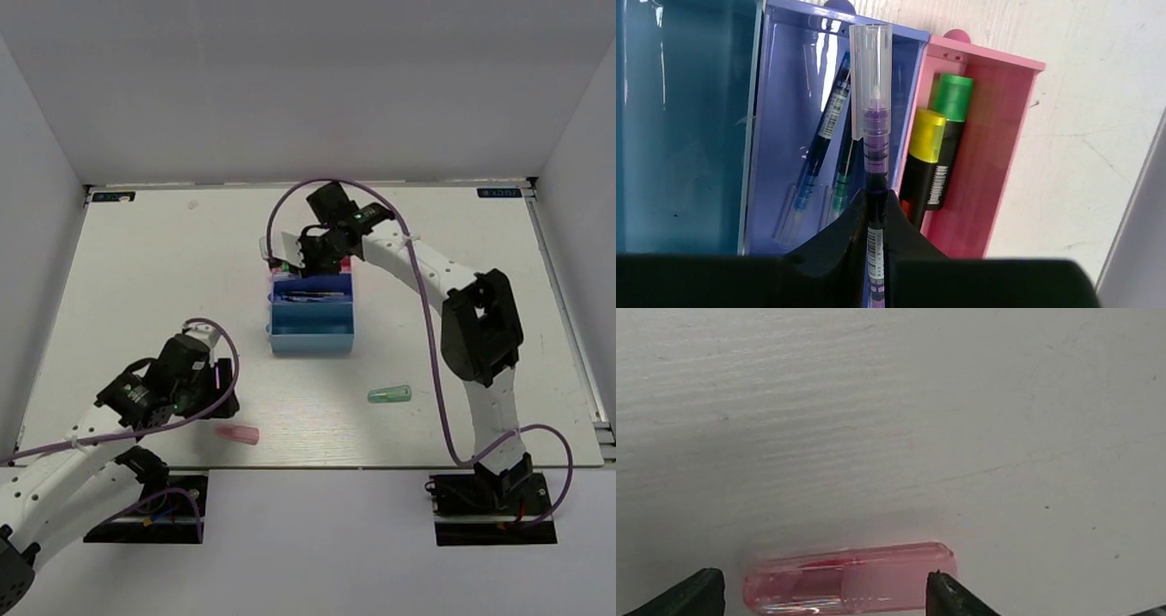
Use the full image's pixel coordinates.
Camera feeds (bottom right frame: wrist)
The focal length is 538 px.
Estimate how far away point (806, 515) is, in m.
0.204
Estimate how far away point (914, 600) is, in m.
0.214
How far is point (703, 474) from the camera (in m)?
0.188
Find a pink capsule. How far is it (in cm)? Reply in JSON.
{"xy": [849, 583], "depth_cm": 20.6}
